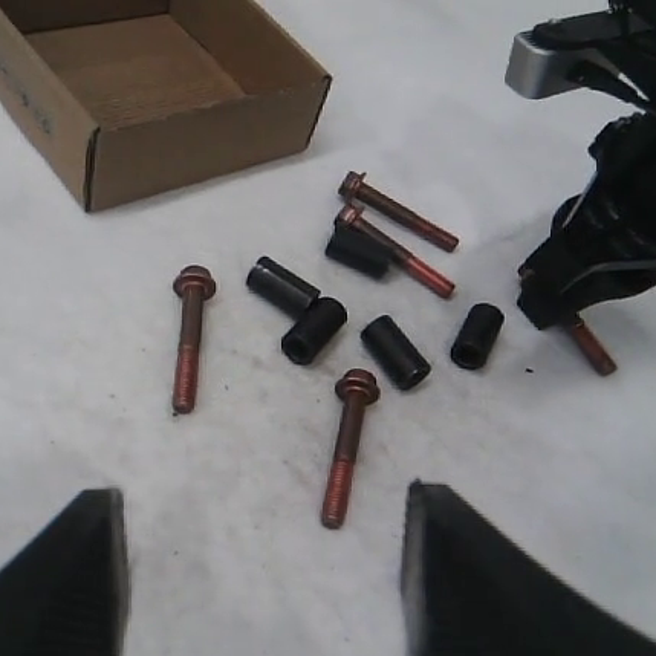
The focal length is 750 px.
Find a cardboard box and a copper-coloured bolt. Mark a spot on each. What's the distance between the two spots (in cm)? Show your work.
Cardboard box: pixel (146, 98), depth ≈ 44.9 cm
Copper-coloured bolt: pixel (353, 190), depth ≈ 42.6 cm
Offset across the image ≈ 13.5 cm
Depth offset = 44.9 − 42.6 = 2.3 cm
Total distance = √(offset across the image² + depth offset²) = √(13.5² + 2.3²) = 13.7 cm
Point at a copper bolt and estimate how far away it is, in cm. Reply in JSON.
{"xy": [357, 389], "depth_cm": 33.9}
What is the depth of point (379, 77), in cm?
53.1
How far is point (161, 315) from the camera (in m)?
0.353
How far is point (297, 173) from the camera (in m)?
0.443
